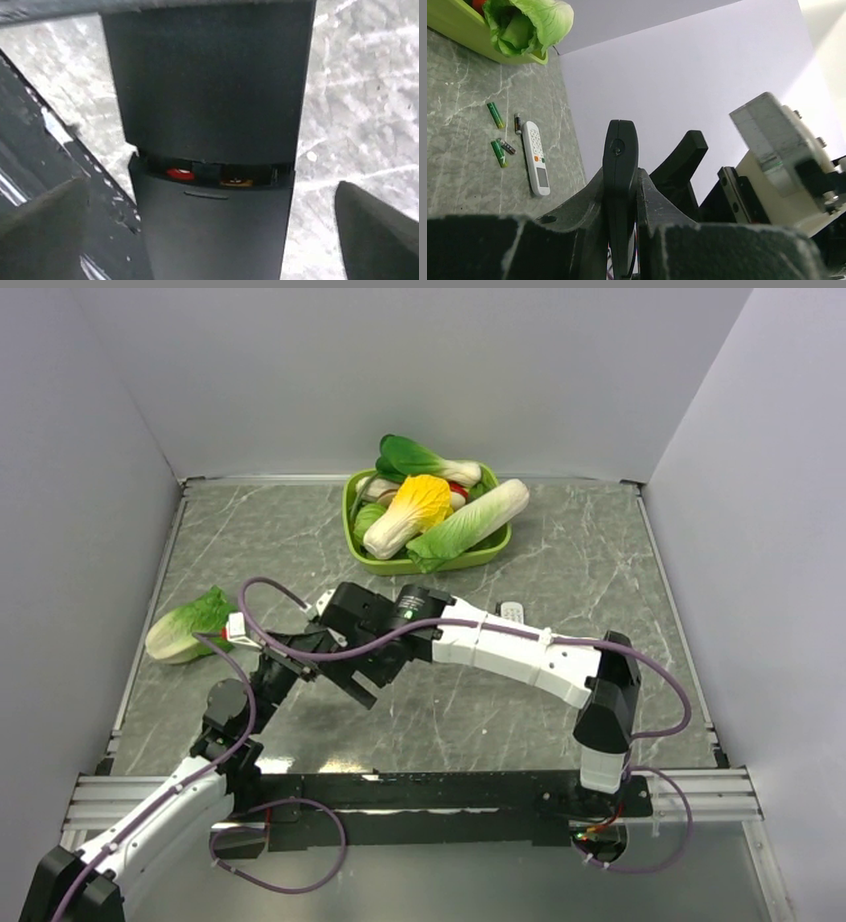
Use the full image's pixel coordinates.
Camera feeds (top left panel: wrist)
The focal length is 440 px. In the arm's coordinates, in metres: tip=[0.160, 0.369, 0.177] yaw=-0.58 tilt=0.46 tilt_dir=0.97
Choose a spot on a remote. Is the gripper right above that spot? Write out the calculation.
Remote: pixel (211, 80)
Spot straight below the gripper: (209, 189)
Gap right in the image ~ 0.003 m
Gap up in the image ~ 0.054 m
Image right, in the arm's axes = (cos(yaw), sin(yaw)) = (cos(-0.58), sin(-0.58)) = (0.836, -0.548)
Image up, in the arm's axes = (-sin(yaw), cos(yaw)) = (0.548, 0.836)
Move = gap right * image right + gap up * image up = 0.003 * (0.836, -0.548) + 0.054 * (0.548, 0.836) = (0.032, 0.043) m
Target = tip + move = (0.160, 0.369) + (0.032, 0.043) = (0.192, 0.412) m
Length of the move = sqrt(0.032**2 + 0.043**2) = 0.054 m
Lined up (within 0.02 m)? 0.054 >= 0.02, so no
